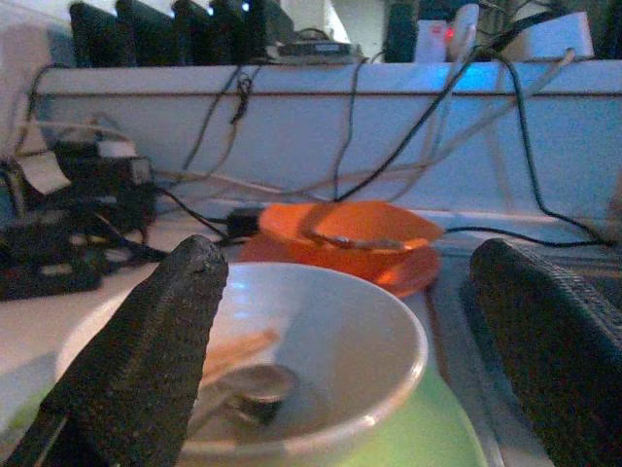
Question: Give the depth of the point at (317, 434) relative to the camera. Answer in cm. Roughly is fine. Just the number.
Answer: 12

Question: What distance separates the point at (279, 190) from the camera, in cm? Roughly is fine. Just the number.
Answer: 58

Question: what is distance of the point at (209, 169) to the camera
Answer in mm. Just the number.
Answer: 609

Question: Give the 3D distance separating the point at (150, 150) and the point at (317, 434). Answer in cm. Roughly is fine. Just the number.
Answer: 60

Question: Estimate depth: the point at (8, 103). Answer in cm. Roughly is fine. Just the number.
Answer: 60

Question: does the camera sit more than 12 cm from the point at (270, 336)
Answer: Yes

